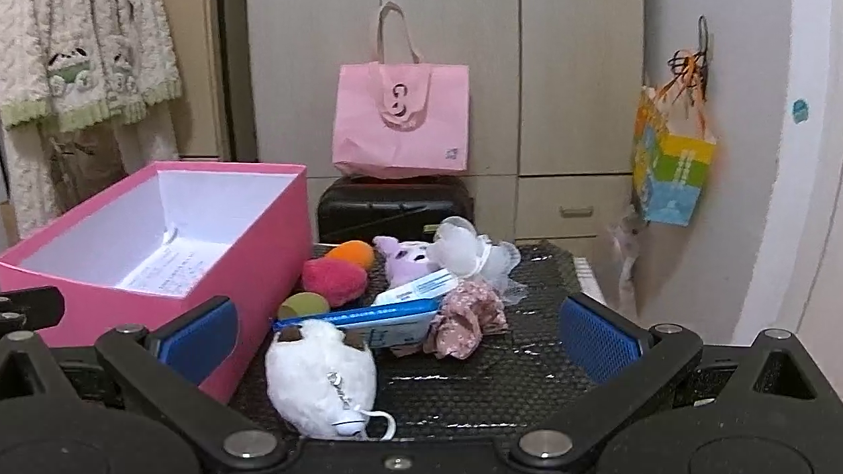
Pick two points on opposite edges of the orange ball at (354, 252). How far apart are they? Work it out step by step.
Actual size ≈ 4.4 cm
Endpoints: (335, 246), (375, 259)
Apparent size = √((375 - 335)² + (259 - 246)²) = 42 px
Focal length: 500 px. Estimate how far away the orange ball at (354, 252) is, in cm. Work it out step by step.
Distance from the camera = focal length · actual size / apparent size = 500 · 4.4 / 42 = 52.4 cm
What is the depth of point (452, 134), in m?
1.14
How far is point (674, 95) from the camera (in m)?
0.91
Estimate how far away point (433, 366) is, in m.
0.39
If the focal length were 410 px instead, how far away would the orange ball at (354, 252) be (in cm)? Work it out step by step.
Distance from the camera = focal length · actual size / apparent size = 410 · 4.4 / 42 = 43.0 cm
